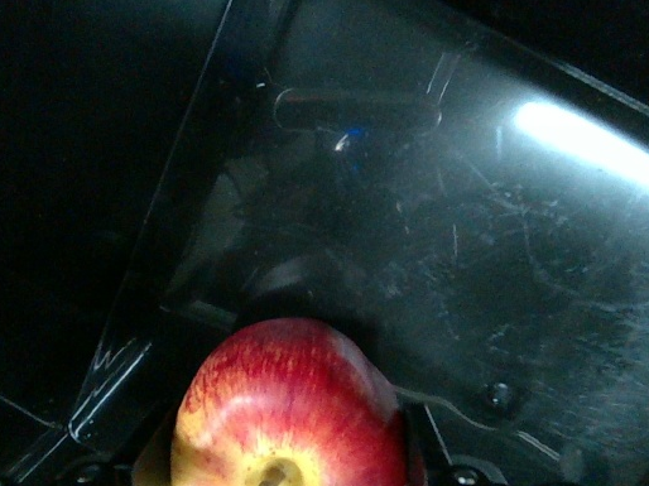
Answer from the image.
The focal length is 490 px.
Comparing how far the spot at pixel (205, 65) and the spot at pixel (529, 477) are from the camera, the nearer is the spot at pixel (205, 65).
The estimated depth of the apple located at (287, 450) from the camera is 0.127 m.
The z-distance from the camera to the spot at pixel (395, 186) is 0.170 m.
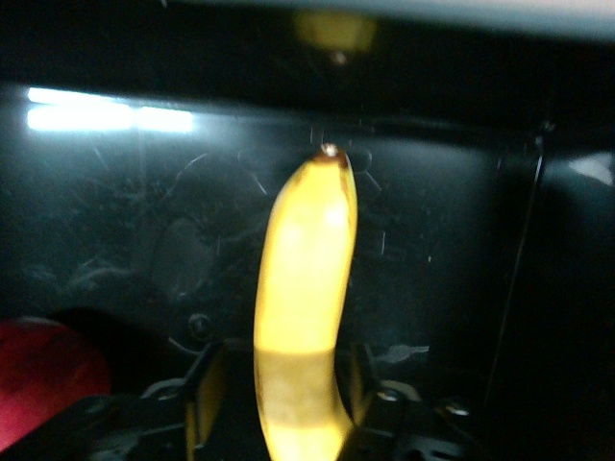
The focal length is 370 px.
Comparing how far the spot at pixel (49, 92) and the banana located at (303, 289) are from the camera, the nearer is the banana located at (303, 289).
The estimated depth of the spot at pixel (256, 99) from the camera is 0.150 m.
The z-distance from the camera to the spot at pixel (387, 81) is 0.110 m.
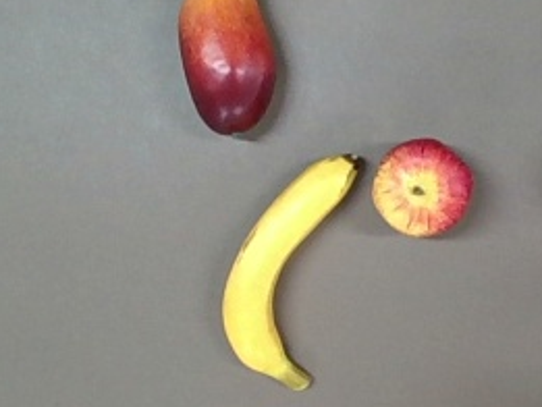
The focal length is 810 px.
The estimated depth of the apple located at (422, 187) from the camera is 0.564 m.
The z-distance from the camera to the banana located at (277, 268) is 0.624 m.
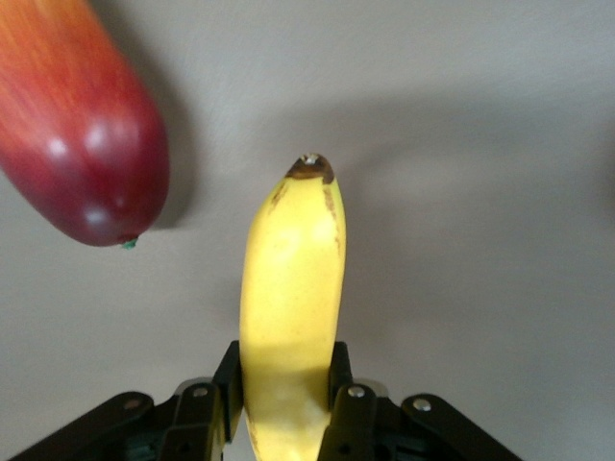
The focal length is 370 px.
The estimated depth of the spot at pixel (212, 140) from the camera is 0.191 m.
The z-distance from the camera to the red-and-yellow mango located at (83, 134) is 0.141 m.
